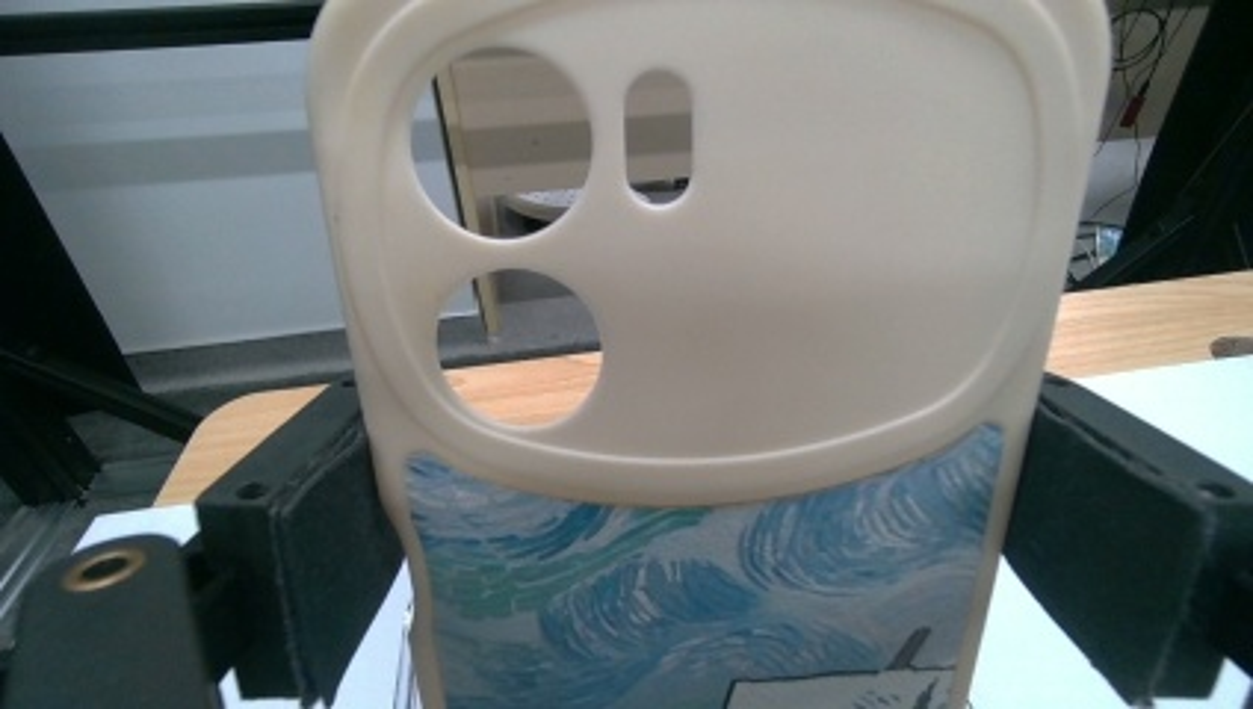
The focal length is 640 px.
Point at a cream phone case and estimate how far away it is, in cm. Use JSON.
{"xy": [710, 296], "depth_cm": 6.6}
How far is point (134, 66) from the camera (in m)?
1.020
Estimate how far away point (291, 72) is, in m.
1.062
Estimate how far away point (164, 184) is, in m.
1.118
